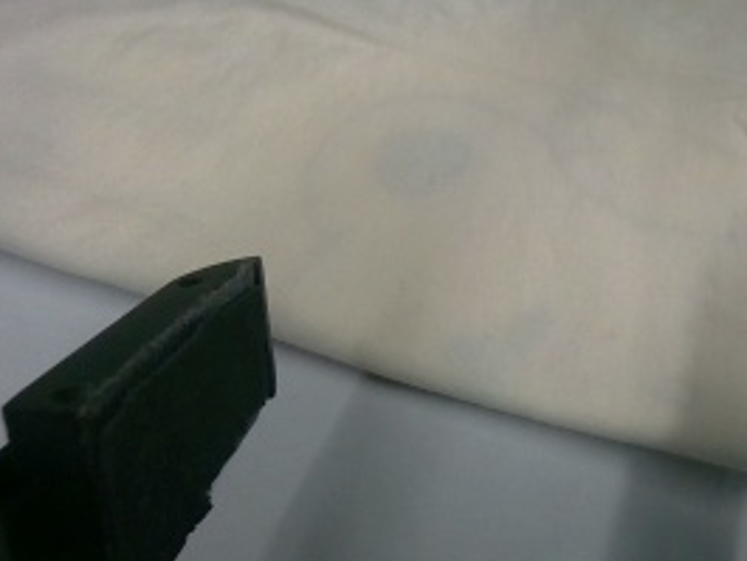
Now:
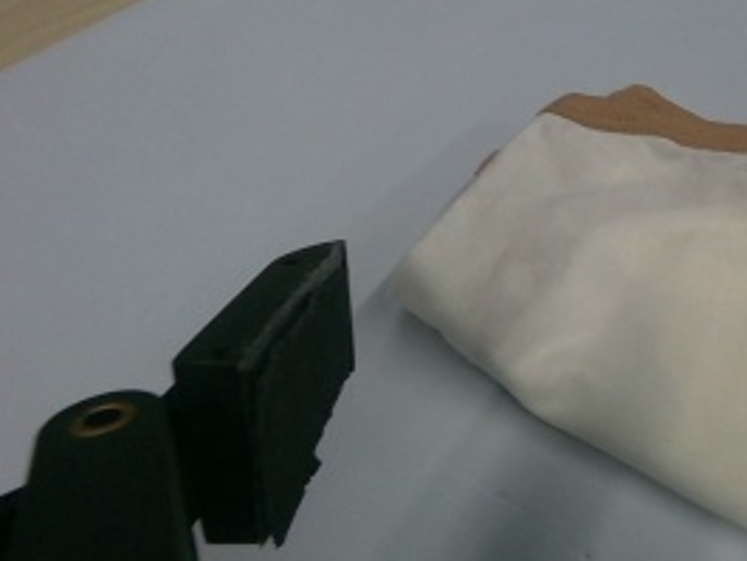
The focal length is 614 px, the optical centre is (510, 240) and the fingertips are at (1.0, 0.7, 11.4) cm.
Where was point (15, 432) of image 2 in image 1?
out of view
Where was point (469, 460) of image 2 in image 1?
out of view
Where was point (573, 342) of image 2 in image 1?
out of view
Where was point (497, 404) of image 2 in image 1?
out of view
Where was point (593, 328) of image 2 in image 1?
out of view
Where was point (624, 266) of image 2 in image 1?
[49, 64]
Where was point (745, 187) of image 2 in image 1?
out of view
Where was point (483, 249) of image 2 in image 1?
out of view
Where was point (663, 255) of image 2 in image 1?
[107, 51]
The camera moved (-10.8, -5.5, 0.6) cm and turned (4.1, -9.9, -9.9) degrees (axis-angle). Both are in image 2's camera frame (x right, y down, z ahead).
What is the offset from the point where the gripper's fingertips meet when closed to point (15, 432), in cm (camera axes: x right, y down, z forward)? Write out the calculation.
Match in image 1: out of view, so can't triangulate
Estimated depth ~ 13.8 cm
Right of the camera ~ -11.3 cm
Down from the camera ~ 4.4 cm
Offset = (right, down, depth) - fingertips = (-11.3, 4.4, 13.8) - (1.0, 0.7, 11.4) = (-12.3, 3.7, 2.4) cm
Between the fingers? no
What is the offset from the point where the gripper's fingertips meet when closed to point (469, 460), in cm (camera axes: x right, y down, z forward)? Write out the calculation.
Match in image 1: out of view, so can't triangulate
Estimated depth ~ 13.9 cm
Right of the camera = (x - centre x) * depth / focal length = (469 - 510) * 13.9 / 614 = -0.9 cm
Down from the camera = (y - centre y) * depth / focal length = (460 - 240) * 13.9 / 614 = 5.0 cm
Offset = (right, down, depth) - fingertips = (-0.9, 5.0, 13.9) - (1.0, 0.7, 11.4) = (-1.9, 4.3, 2.5) cm
Between the fingers? no
